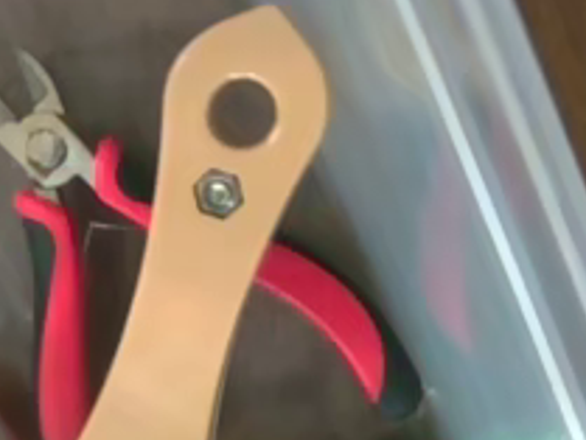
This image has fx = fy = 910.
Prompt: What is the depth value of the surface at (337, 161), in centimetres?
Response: 19.7

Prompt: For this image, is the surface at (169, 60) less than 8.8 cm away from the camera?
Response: no

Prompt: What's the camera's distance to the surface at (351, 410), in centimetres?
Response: 20.5

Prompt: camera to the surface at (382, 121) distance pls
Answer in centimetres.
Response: 19.7

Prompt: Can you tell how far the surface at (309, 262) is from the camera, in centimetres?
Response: 19.3

